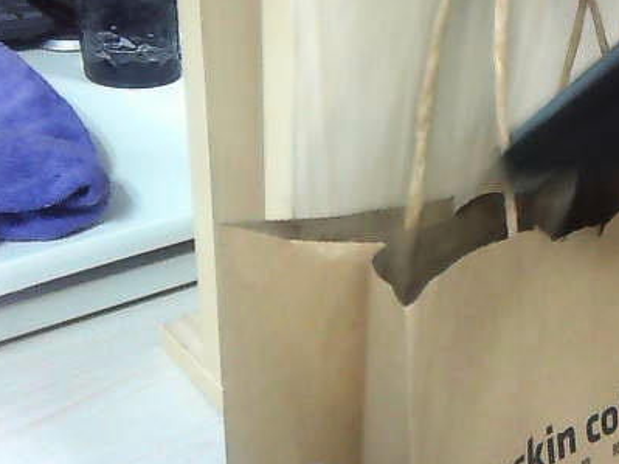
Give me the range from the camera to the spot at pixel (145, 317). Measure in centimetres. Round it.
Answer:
40 centimetres
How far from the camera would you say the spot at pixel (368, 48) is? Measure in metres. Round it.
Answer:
0.22 metres
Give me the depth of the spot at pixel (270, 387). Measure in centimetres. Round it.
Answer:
22 centimetres
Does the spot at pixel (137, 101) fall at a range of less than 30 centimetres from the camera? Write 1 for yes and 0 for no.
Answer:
0
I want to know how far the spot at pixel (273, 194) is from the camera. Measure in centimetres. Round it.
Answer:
24 centimetres
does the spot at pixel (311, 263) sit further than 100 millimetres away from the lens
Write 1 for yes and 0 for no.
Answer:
1
